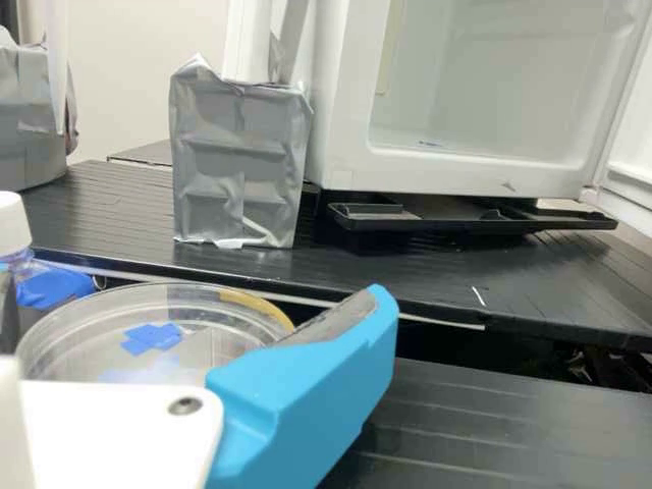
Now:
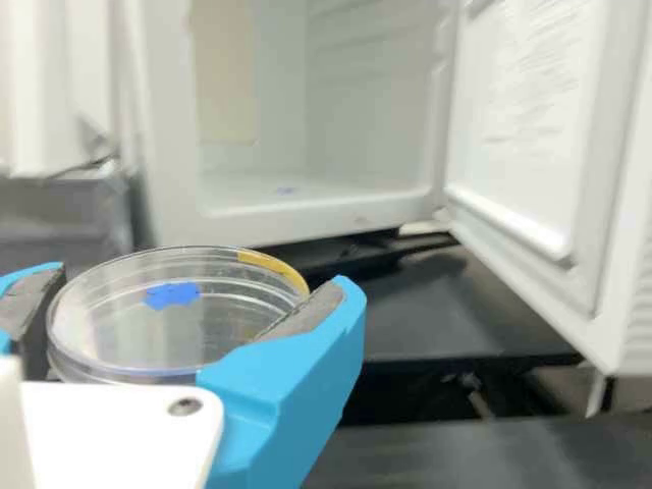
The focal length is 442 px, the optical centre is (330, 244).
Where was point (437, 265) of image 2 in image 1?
[573, 246]
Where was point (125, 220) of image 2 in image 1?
[306, 141]
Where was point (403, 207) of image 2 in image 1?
[551, 179]
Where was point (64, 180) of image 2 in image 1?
[264, 91]
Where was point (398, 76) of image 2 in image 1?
[569, 38]
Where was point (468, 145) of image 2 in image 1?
[651, 120]
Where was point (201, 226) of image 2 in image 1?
[361, 162]
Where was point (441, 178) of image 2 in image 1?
[600, 155]
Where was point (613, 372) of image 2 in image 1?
out of view
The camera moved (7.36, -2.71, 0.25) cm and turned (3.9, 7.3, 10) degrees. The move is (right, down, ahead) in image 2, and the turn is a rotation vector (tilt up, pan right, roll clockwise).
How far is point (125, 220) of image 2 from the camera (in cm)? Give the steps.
Same point in image 1: (306, 141)
Lens distortion: small
Corrected for the turn = (306, 141) rotated by (-3.9, -7.3, -10) degrees = (235, 181)
Disparity in x = 235 - 125 = 110 px
Pixels from centre = 235 - 330 = -95 px
Depth = (focal length × move right - pixels from centre × move ahead) / disparity = (442 × 7.36 - (-95) × 0.25) / 110 = (3253.12 - (-23.75)) / 110 = 3276.87 / 110 = 29.8 cm
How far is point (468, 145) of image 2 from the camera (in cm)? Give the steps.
Same point in image 1: (651, 120)
Lens distortion: small
Corrected for the turn = (651, 120) rotated by (-3.9, -7.3, -10) degrees = (546, 116)
Disparity in x = 546 - 468 = 78 px
Pixels from centre = 546 - 330 = 216 px
Depth = (focal length × move right - pixels from centre × move ahead) / disparity = (442 × 7.36 - 216 × 0.25) / 78 = (3253.12 - 54) / 78 = 3199.12 / 78 = 41.0 cm
